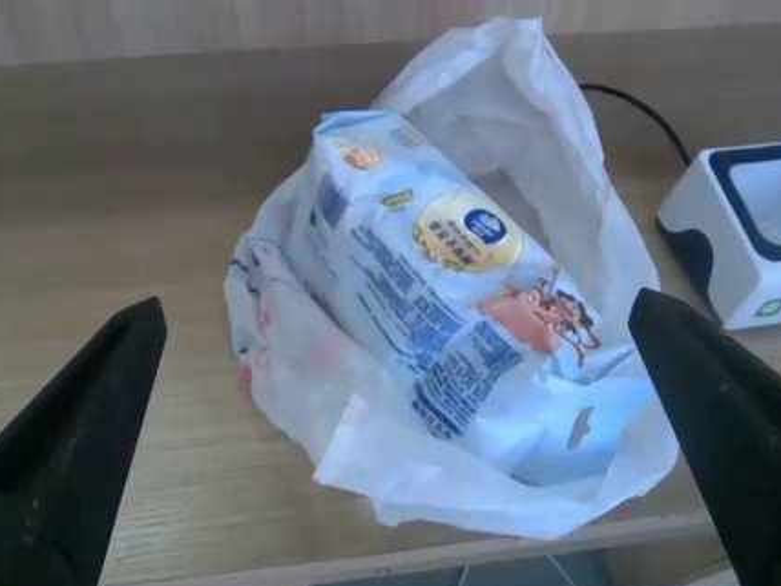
[request] To pick up the bag, how wide is it across?
(A) 5.3 cm
(B) 23.1 cm
(C) 11.1 cm
(D) 2.5 cm
[reply] B
